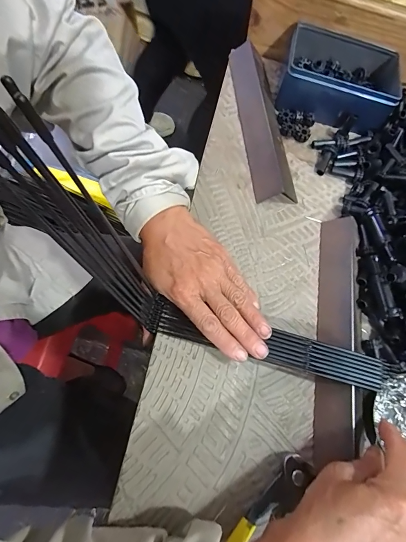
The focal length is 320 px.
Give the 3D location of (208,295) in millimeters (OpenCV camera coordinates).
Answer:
(7, 22, 291)

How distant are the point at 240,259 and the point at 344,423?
0.590ft

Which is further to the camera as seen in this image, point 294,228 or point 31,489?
point 31,489

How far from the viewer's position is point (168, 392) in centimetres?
28.4

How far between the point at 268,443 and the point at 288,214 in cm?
23.6

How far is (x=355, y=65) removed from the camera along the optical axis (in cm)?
42.7

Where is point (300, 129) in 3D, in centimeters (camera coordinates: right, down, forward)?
(12.8, -18.3, 40.0)

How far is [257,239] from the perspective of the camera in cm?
34.5

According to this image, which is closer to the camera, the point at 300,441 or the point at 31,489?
the point at 300,441

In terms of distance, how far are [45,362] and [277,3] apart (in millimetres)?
656

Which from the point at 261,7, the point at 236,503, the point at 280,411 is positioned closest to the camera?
the point at 236,503

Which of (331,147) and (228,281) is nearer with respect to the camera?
(228,281)

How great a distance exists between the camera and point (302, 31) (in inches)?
16.27

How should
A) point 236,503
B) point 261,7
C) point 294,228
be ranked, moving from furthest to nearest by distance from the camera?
point 261,7, point 294,228, point 236,503

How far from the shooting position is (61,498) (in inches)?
16.24

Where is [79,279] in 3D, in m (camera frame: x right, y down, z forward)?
(-0.188, 0.013, 0.514)

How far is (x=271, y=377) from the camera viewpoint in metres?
0.296

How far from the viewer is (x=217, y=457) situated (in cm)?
27.0

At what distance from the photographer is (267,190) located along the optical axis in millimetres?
360

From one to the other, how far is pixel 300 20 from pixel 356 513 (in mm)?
521

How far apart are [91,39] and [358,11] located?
324 millimetres

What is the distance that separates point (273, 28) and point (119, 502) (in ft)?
1.847

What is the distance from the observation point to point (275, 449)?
0.274m
